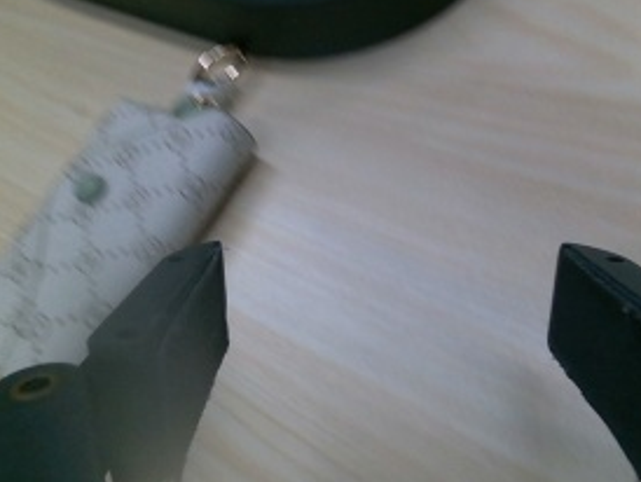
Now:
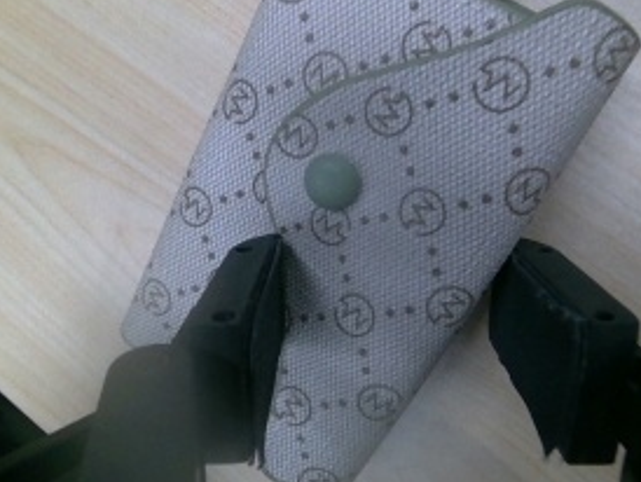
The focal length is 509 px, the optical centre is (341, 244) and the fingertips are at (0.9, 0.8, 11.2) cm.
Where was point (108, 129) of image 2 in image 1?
out of view
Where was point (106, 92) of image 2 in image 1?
[2, 203]
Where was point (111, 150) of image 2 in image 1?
out of view
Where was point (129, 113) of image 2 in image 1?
[12, 211]
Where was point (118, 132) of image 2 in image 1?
[2, 222]
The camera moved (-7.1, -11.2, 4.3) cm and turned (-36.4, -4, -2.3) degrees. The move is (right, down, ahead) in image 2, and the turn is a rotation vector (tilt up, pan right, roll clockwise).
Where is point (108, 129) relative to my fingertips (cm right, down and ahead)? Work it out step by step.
In image 1: out of view, so can't triangulate
Depth ≈ 12.9 cm
Right of the camera = (x - centre x) * depth / focal length = (108 - 341) * 12.9 / 509 = -5.9 cm
Down from the camera = (y - centre y) * depth / focal length = (129 - 244) * 12.9 / 509 = -2.9 cm
From the fingertips = (right, down, depth) - fingertips = (-5.9, -2.9, 12.9) - (0.9, 0.8, 11.2) = (-6.8, -3.7, 1.7) cm
Is that point where the fingertips would close? no
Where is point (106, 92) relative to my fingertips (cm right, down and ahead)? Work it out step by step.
In image 1: (2, 203)
Lens distortion: small
With the camera's turn undone = (2, 203) rotated by (36.4, 4, 2.3) degrees = (-36, -204)
Disparity in y = -204 - 92 = -296 px
Pixels from centre = -204 - 244 = -448 px
Depth = (focal length * move down - pixels from centre * move ahead) / disparity = (509 * (-11.2) - (-448) * 4.3) / (-296) = (-5700.8 - (-1926.4)) / (-296) = -3774.4 / (-296) = 12.8 cm
Right of the camera = (x - centre x) * depth / focal length = (106 - 341) * 12.8 / 509 = -5.9 cm
Down from the camera = (y - centre y) * depth / focal length = (92 - 244) * 12.8 / 509 = -3.8 cm
From the fingertips = (right, down, depth) - fingertips = (-5.9, -3.8, 12.8) - (0.9, 0.8, 11.2) = (-6.8, -4.6, 1.6) cm
Is that point where the fingertips would close? no
